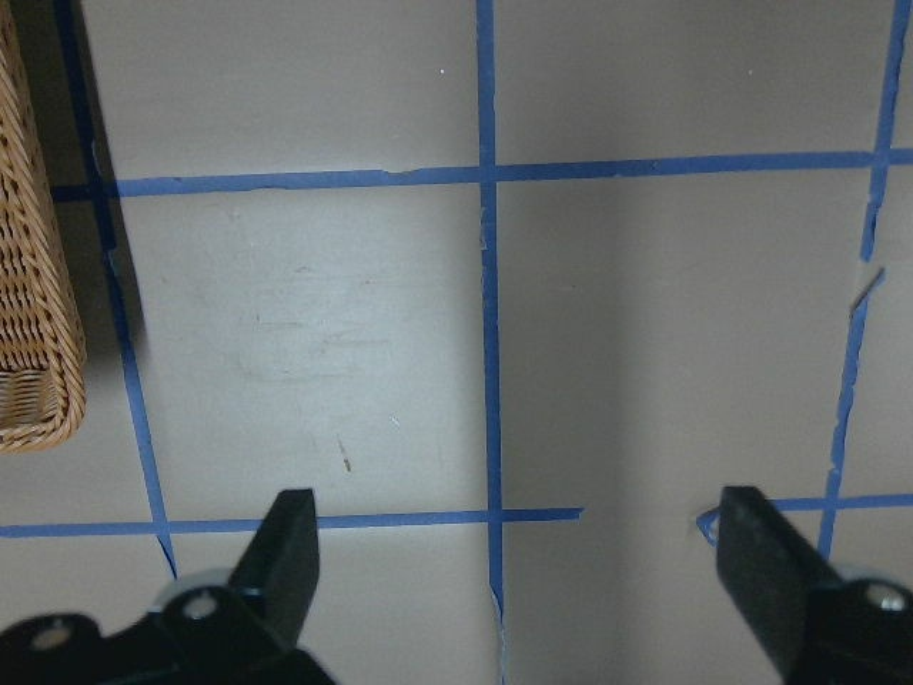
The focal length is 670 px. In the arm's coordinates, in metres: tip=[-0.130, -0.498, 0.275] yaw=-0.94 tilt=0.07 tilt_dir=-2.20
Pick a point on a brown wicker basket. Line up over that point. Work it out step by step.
Brown wicker basket: pixel (54, 343)
Where the gripper would land: (485, 282)
Offset right in the picture ≈ -0.243 m
Offset up in the picture ≈ -0.018 m
Picture right, in the arm's axes = (cos(yaw), sin(yaw)) = (cos(-0.94), sin(-0.94)) = (0.590, -0.808)
Picture up, in the arm's axes = (-sin(yaw), cos(yaw)) = (0.808, 0.590)
Move = offset right × picture right + offset up × picture up = -0.243 × (0.590, -0.808) + (-0.018) × (0.808, 0.590) = (-0.158, 0.186) m
Target = tip + move = (-0.130, -0.498) + (-0.158, 0.186) = (-0.288, -0.312) m
Distance to move = √((-0.158)² + 0.186²) = 0.244 m
Lined up before moving (within 0.02 m)? 0.244 ≥ 0.02, so no
